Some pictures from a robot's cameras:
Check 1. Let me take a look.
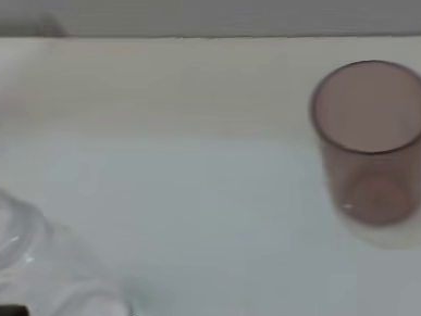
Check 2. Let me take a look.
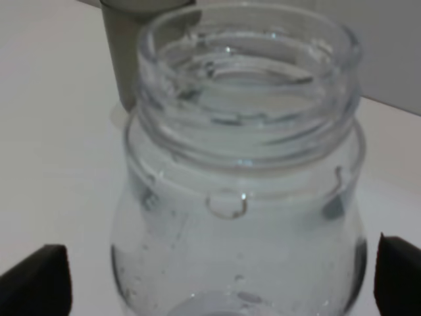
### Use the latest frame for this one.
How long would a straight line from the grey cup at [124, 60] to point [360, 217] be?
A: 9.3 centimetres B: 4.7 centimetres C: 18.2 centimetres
C: 18.2 centimetres

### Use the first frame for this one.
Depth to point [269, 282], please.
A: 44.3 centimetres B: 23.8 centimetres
A: 44.3 centimetres

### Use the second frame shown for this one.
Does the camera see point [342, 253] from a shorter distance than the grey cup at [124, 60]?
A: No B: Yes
B: Yes

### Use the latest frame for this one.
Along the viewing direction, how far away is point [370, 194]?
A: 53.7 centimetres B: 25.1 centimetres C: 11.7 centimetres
B: 25.1 centimetres

